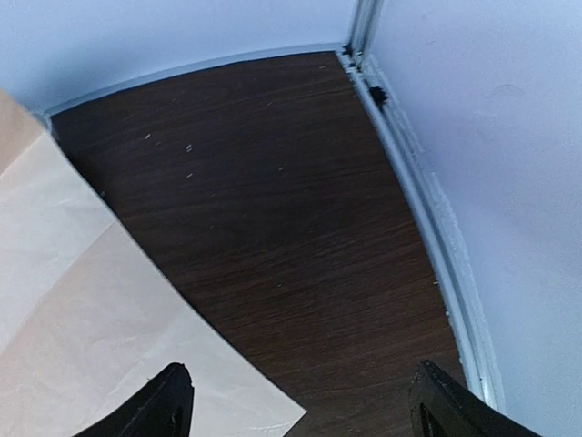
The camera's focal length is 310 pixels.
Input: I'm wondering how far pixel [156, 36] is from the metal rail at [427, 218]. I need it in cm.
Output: Straight line: 41.2 cm.
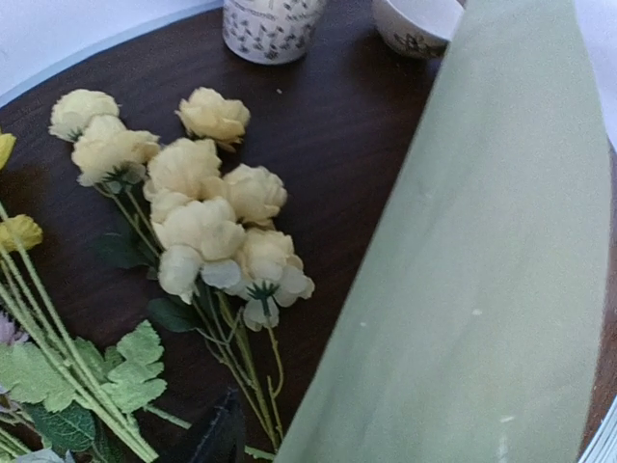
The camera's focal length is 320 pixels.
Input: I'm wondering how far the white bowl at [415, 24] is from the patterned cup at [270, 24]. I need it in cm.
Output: Straight line: 13.7 cm.
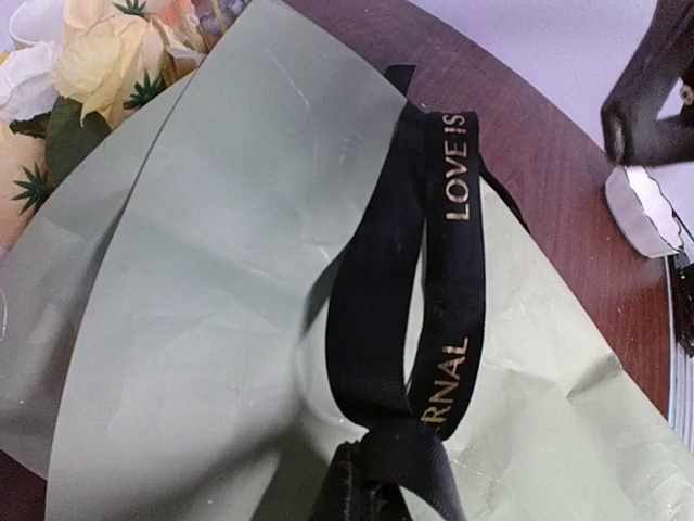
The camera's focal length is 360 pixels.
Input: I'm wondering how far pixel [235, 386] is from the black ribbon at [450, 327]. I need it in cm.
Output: Straight line: 8.2 cm.
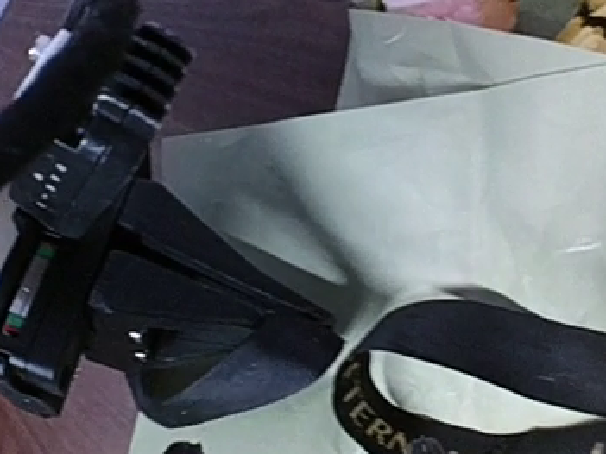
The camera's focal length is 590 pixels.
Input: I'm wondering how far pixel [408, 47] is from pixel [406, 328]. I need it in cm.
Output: Straight line: 10.5 cm.
